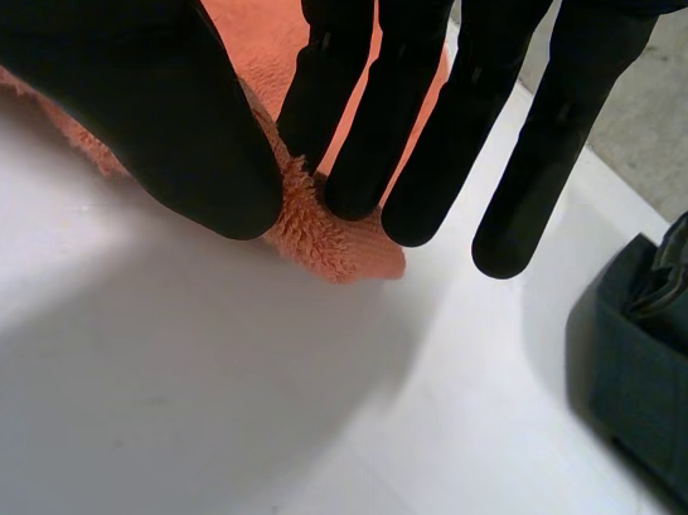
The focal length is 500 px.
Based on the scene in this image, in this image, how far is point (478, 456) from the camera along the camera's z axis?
0.17 m

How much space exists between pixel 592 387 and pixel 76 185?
214mm

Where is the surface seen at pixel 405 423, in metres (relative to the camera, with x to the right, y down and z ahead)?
(0.020, 0.054, 0.160)

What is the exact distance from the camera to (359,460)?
5.64 inches

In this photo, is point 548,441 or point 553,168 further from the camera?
point 548,441

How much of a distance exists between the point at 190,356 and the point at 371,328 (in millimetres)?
68

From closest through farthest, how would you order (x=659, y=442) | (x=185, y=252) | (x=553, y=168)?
(x=553, y=168) → (x=185, y=252) → (x=659, y=442)

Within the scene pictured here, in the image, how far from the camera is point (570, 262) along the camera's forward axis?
314 millimetres

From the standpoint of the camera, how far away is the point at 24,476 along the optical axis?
0.328 feet

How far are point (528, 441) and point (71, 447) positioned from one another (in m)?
0.15

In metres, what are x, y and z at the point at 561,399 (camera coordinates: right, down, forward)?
(0.095, 0.062, 0.215)

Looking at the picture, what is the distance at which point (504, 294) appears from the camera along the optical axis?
24.6cm

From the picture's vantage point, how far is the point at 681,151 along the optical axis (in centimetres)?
53.9

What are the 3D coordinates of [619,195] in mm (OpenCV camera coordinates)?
(286, -64, 511)

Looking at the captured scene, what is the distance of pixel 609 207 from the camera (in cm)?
45.5

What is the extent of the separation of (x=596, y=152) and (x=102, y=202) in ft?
1.88

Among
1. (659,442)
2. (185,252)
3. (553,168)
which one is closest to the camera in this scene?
(553,168)

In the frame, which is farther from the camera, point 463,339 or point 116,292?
point 463,339

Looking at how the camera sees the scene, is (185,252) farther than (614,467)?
No

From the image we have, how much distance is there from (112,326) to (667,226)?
0.61 metres

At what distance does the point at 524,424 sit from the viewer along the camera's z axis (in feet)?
0.63

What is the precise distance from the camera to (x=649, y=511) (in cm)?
20.1
